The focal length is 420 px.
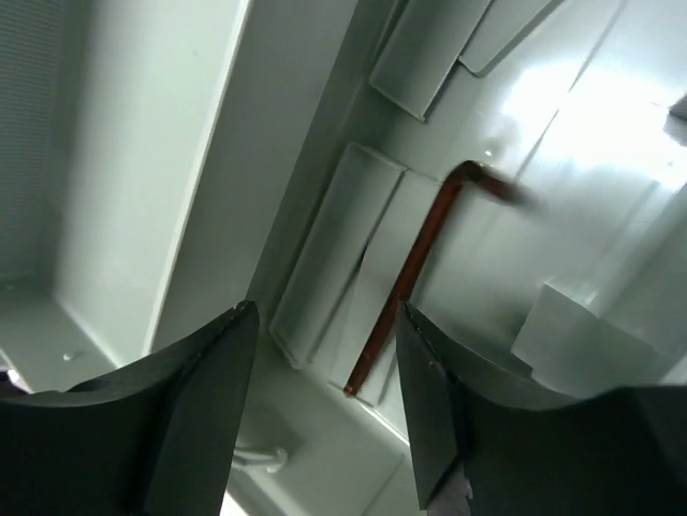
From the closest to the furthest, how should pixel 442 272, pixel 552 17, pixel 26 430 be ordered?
1. pixel 26 430
2. pixel 552 17
3. pixel 442 272

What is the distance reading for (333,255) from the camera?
29.6 centimetres

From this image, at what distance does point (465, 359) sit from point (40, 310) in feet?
0.834

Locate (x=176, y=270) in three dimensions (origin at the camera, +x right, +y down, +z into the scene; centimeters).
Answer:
(-5.5, 0.2, 14.1)

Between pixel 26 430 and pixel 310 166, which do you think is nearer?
pixel 26 430

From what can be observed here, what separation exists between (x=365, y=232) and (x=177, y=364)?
20.3 cm

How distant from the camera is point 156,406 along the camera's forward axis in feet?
0.227

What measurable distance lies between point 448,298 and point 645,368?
0.107m

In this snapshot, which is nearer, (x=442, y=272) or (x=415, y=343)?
(x=415, y=343)

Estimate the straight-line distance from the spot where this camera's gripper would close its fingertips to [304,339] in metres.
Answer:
0.179

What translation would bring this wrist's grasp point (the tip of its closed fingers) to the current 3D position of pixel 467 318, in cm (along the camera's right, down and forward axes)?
(8.4, 1.7, 10.8)

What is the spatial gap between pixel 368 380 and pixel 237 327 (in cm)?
19.6

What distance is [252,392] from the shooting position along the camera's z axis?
0.944 feet

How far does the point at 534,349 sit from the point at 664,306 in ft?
0.219

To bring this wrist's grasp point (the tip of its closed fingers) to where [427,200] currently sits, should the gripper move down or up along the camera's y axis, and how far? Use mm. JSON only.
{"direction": "up", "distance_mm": 55}

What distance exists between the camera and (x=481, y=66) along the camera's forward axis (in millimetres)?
223

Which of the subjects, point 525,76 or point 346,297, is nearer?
point 525,76

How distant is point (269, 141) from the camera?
0.471 ft

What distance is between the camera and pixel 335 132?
27.6 centimetres

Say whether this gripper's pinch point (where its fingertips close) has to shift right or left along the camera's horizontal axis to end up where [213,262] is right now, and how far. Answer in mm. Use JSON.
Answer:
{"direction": "left", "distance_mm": 40}

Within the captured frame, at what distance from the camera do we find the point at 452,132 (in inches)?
9.53

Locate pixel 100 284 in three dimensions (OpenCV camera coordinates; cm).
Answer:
(-12.9, 1.1, 22.4)

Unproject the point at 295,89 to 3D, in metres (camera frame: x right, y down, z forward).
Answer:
(-0.015, -0.058, 0.140)

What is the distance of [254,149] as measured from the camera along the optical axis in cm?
14.0

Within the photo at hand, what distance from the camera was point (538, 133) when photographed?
0.219 m

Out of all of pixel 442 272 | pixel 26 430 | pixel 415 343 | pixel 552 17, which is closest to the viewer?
pixel 26 430

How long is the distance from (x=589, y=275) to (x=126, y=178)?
238 mm
